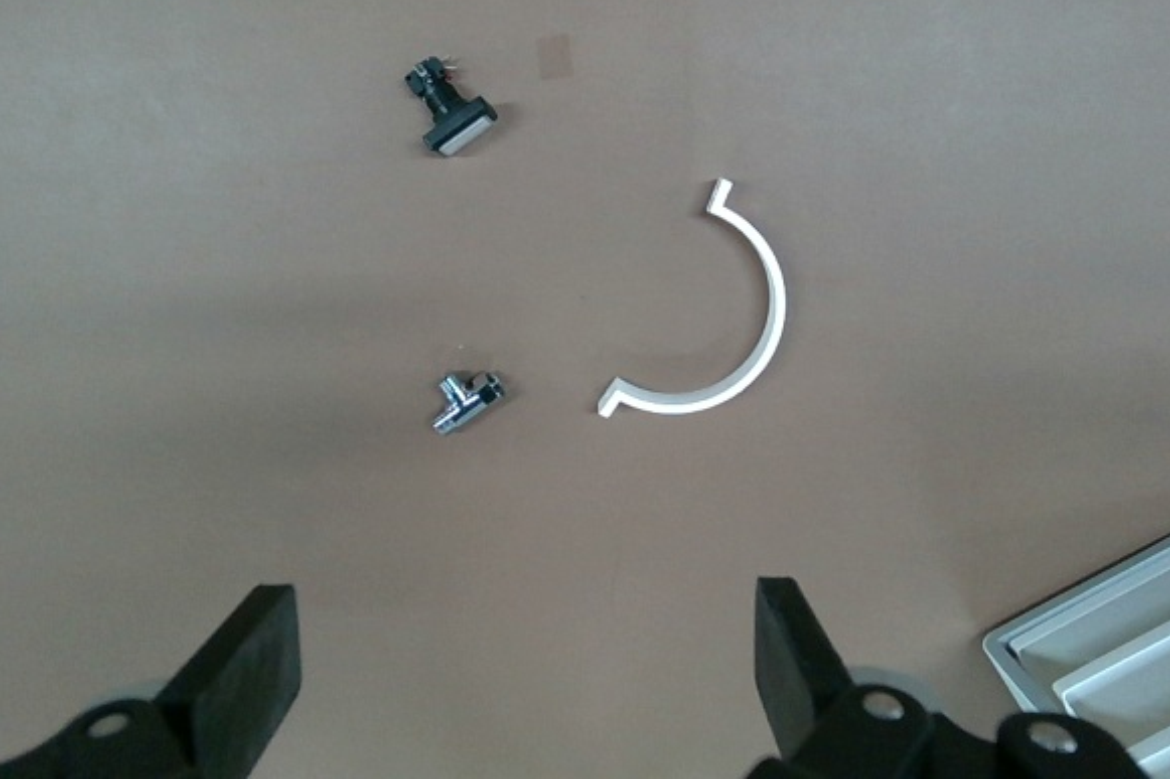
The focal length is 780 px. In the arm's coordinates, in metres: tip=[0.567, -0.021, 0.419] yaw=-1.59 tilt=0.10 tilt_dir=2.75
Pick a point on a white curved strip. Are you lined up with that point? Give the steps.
White curved strip: pixel (621, 391)
Going straight down, the gripper lands at: (588, 283)
Gap right in the image: about 0.025 m
Gap up in the image: about -0.080 m
Image right, in the arm's axes = (cos(yaw), sin(yaw)) = (cos(-1.59), sin(-1.59)) = (-0.019, -1.000)
Image up, in the arm's axes = (-sin(yaw), cos(yaw)) = (1.000, -0.019)
Move = gap right * image right + gap up * image up = 0.025 * (-0.019, -1.000) + (-0.080) * (1.000, -0.019) = (-0.080, -0.023) m
Target = tip + move = (0.567, -0.021) + (-0.080, -0.023) = (0.487, -0.044) m
Distance to move = sqrt((-0.080)^2 + (-0.023)^2) = 0.083 m
Lined up (within 0.02 m)? 0.083 >= 0.02, so no
